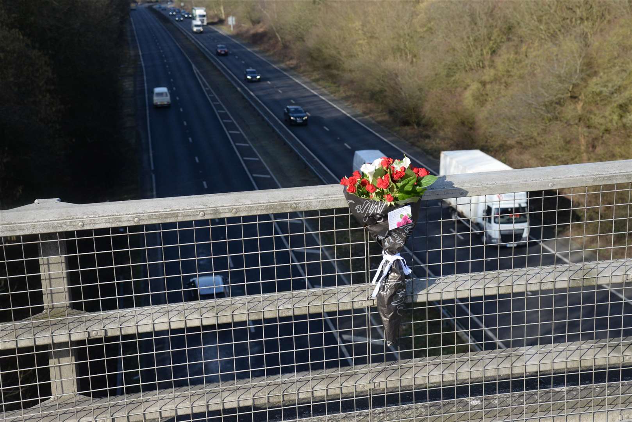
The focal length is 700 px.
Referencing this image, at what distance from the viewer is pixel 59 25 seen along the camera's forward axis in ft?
95.9

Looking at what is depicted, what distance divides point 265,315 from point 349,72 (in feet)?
174

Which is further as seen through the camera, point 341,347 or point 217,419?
point 341,347

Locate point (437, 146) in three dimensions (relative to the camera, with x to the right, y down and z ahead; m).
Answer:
(7.02, -3.70, 40.62)

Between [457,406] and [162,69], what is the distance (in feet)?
232

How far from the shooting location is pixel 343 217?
26.3m

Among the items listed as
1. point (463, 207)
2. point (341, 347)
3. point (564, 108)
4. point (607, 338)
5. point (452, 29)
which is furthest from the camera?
point (452, 29)

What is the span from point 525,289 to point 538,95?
99.0ft

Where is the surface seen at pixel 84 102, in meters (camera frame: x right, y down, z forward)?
(-10.86, -5.10, 33.12)

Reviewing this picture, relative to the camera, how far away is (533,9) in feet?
121

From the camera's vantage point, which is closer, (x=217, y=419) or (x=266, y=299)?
(x=266, y=299)

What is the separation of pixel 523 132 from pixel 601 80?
4.37m

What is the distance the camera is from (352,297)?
13.9 ft

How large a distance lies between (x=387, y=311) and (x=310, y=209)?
2.48ft

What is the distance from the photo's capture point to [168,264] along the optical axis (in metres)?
23.3

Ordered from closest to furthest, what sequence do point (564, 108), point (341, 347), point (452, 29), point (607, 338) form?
point (607, 338) < point (341, 347) < point (564, 108) < point (452, 29)

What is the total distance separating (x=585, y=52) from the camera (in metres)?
31.9

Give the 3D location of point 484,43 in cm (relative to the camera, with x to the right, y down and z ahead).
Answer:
(967, -964, 4050)

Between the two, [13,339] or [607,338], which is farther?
[607,338]

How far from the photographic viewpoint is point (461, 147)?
129 feet

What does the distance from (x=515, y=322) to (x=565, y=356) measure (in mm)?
15664

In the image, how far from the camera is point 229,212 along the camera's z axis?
3.98 m

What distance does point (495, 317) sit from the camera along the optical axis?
20.3 meters
